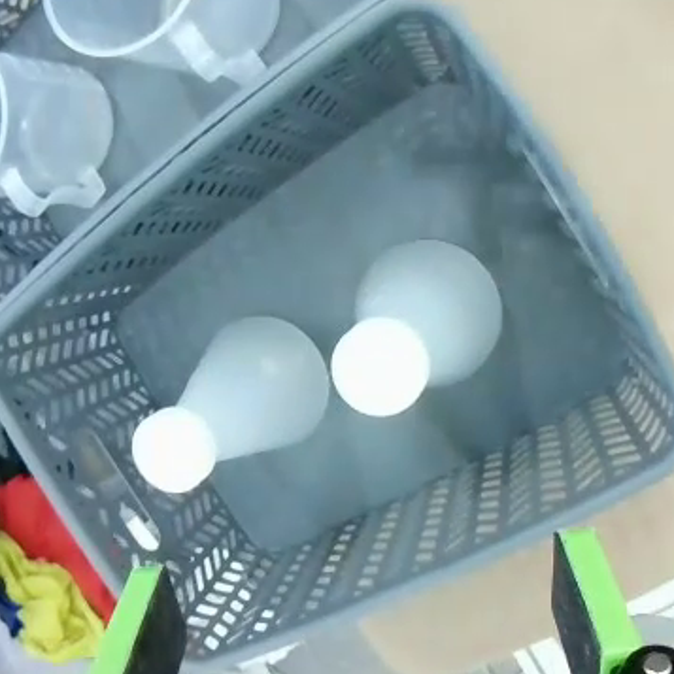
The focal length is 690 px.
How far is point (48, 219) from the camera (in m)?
0.460
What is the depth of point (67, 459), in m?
0.378
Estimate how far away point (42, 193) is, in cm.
36.8
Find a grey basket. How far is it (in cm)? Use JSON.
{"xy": [393, 138], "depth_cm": 37.6}
